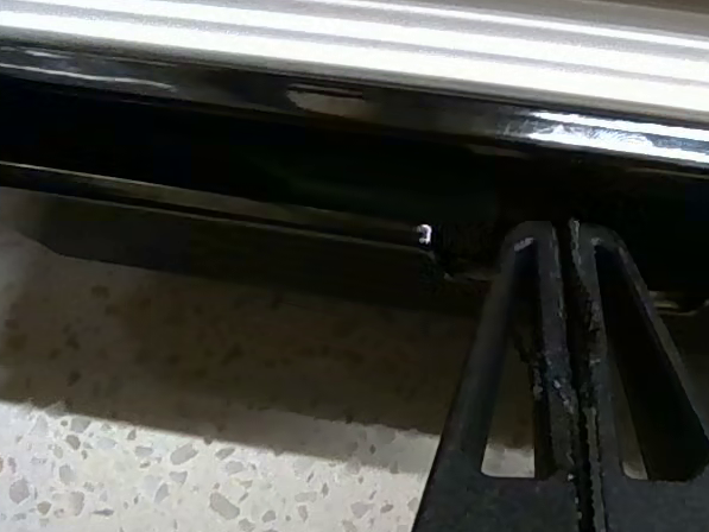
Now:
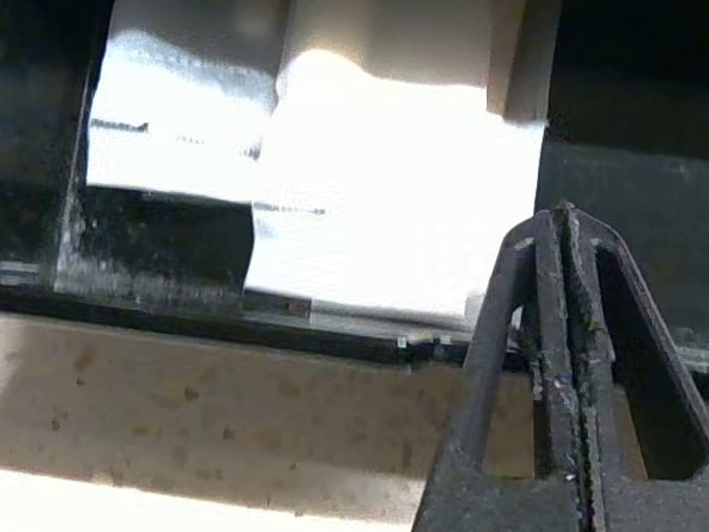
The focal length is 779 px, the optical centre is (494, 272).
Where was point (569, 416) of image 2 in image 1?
on the gripper
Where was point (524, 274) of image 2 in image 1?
on the gripper
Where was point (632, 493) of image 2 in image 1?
on the gripper
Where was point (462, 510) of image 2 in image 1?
on the gripper
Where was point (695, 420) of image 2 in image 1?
on the gripper
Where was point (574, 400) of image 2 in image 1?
on the gripper
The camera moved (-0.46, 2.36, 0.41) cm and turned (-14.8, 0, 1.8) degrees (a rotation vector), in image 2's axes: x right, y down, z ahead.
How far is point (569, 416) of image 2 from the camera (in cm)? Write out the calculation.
Match in image 1: it moves with the camera, so can't triangulate
Depth ≈ 8.8 cm
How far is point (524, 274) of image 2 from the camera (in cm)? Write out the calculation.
Match in image 1: it moves with the camera, so can't triangulate
Depth ≈ 11.4 cm
